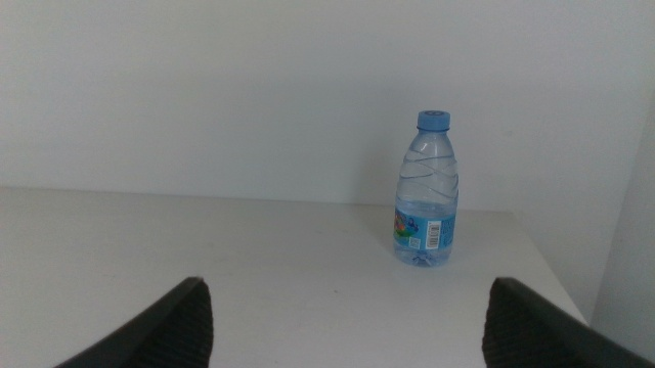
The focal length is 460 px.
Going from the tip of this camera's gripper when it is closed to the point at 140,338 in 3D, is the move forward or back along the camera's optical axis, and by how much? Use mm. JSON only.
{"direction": "back", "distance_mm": 34}

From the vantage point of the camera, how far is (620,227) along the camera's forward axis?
633mm

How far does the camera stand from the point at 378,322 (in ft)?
1.365

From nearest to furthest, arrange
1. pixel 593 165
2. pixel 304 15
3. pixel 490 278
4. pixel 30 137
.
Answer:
1. pixel 490 278
2. pixel 304 15
3. pixel 593 165
4. pixel 30 137

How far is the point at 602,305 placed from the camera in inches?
26.40

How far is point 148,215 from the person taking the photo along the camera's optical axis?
616 millimetres

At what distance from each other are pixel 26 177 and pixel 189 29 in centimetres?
35.3

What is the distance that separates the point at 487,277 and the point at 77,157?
23.05 inches

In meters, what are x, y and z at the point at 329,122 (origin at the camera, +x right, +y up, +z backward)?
(0.002, 0.083, -0.627)

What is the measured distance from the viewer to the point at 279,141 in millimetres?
644

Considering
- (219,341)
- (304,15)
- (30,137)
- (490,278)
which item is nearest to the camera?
(219,341)

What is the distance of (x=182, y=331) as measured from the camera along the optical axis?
0.097 metres

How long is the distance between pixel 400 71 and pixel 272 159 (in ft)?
0.699

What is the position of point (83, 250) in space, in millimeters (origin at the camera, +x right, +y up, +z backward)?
(-274, -76, -523)

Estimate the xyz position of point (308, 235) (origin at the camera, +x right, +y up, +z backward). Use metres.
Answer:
(-0.023, -0.065, -0.576)

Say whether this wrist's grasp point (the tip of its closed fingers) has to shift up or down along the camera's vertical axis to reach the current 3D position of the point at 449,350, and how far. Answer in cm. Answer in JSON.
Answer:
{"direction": "down", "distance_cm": 10.6}

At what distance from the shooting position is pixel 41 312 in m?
0.418

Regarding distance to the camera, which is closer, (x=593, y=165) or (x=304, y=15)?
(x=304, y=15)

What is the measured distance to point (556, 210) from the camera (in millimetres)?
644

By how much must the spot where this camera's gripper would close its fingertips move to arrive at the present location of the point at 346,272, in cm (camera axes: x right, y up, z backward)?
(1.4, -6.4, -37.7)

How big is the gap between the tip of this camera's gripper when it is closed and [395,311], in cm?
33.1

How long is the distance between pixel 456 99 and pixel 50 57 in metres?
0.546

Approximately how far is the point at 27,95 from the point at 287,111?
14.53 inches

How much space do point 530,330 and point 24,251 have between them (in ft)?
1.861

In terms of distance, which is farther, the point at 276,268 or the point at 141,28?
the point at 141,28

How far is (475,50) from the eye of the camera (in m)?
0.575
